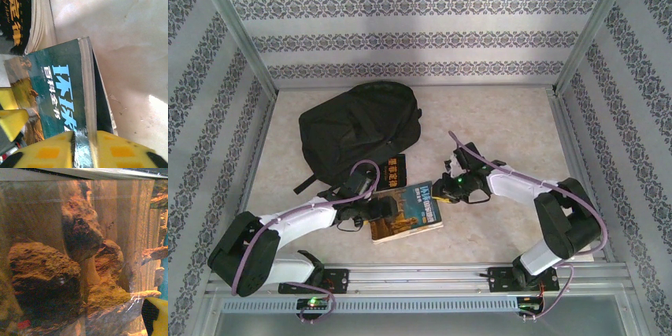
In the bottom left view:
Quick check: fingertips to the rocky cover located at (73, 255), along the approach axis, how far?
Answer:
1.0 centimetres
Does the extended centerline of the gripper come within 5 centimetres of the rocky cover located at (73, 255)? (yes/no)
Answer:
Yes
